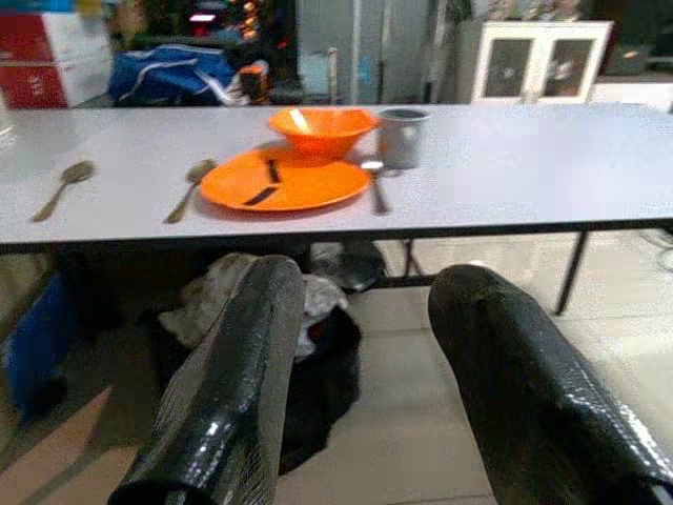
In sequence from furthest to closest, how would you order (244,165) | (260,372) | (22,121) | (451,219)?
(22,121) → (244,165) → (451,219) → (260,372)

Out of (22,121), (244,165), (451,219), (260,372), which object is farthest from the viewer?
(22,121)

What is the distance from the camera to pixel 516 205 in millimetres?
518

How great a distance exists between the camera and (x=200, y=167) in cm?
61.8

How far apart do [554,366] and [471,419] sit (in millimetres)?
27

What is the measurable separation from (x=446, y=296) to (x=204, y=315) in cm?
94.5

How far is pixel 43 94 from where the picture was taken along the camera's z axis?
1.02 meters

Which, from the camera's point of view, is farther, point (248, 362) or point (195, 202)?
point (195, 202)

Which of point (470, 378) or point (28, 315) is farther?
point (28, 315)

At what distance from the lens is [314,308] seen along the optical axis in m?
1.00

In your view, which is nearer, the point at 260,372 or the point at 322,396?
the point at 260,372

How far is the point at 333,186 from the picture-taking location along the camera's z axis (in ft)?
1.83

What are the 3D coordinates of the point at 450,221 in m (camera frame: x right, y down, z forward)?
(0.130, -0.032, 0.485)

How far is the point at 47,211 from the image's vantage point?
515 millimetres

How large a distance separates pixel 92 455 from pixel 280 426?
3.675 ft

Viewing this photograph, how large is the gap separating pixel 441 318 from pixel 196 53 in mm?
1178

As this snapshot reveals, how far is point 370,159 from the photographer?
63.6cm

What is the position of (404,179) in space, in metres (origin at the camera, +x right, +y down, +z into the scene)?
(0.095, -0.098, 0.596)

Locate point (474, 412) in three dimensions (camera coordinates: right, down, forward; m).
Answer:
(0.026, 0.031, 0.080)

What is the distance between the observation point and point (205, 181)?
0.56 meters

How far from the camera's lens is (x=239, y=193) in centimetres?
54.6

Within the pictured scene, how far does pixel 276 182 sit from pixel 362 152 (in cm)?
16.3

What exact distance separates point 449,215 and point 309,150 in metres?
0.24
